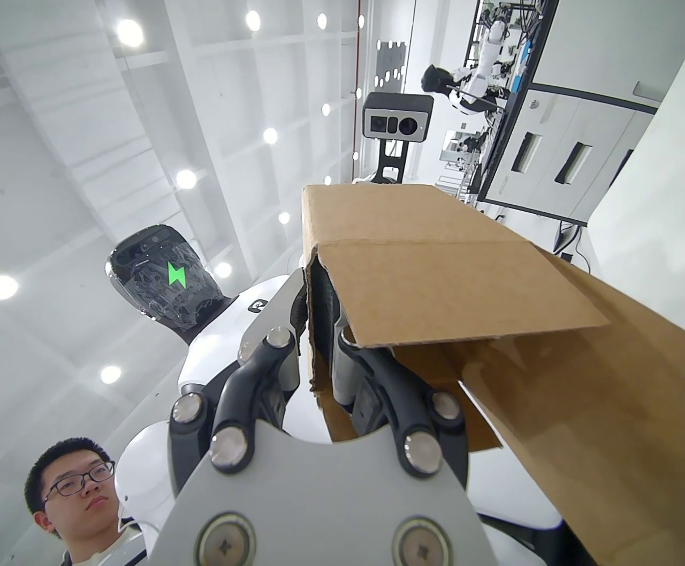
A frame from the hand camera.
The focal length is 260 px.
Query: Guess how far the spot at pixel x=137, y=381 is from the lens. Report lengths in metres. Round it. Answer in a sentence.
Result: The spot at pixel x=137, y=381 lies at roughly 3.5 meters from the camera.
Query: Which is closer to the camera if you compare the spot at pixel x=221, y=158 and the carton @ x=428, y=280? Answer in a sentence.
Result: Between the spot at pixel x=221, y=158 and the carton @ x=428, y=280, the one more in the foreground is the carton @ x=428, y=280.
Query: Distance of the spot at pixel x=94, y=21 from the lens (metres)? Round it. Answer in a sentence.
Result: As far as I can tell, the spot at pixel x=94, y=21 is 2.1 meters from the camera.
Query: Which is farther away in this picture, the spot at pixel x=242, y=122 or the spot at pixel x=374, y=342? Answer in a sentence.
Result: Seen from the camera, of the spot at pixel x=242, y=122 and the spot at pixel x=374, y=342 the further one is the spot at pixel x=242, y=122.
